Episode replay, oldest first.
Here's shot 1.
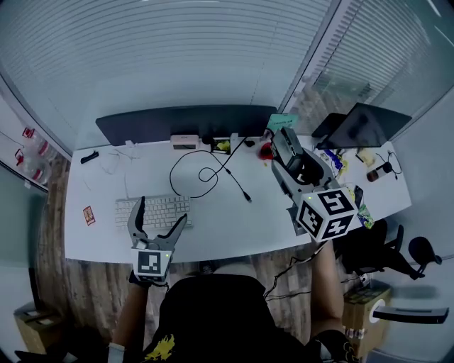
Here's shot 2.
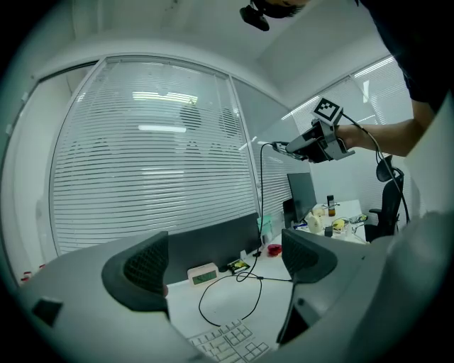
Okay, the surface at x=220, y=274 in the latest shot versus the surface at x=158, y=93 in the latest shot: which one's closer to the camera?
The surface at x=220, y=274 in the latest shot
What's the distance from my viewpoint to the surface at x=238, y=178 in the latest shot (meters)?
0.698 m
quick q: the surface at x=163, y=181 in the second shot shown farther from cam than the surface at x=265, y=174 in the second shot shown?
No
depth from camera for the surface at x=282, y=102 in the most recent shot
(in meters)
1.320 m
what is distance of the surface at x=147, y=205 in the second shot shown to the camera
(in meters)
0.421 m
